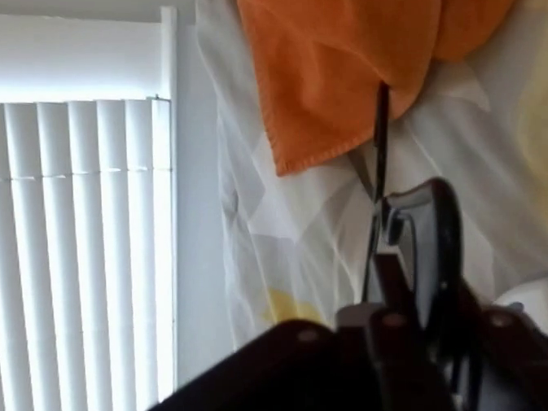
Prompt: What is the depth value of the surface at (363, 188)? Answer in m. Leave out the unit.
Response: 0.454

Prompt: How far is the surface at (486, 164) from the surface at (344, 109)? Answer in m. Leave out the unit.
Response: 0.116

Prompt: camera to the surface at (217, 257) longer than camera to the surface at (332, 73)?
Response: Yes.

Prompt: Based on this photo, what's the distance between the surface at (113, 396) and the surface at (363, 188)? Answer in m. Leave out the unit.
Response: 0.764

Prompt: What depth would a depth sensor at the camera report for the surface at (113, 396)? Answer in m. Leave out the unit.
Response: 1.040

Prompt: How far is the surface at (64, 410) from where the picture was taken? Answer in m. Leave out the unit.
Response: 1.004

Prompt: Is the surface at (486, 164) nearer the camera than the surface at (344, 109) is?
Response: Yes.

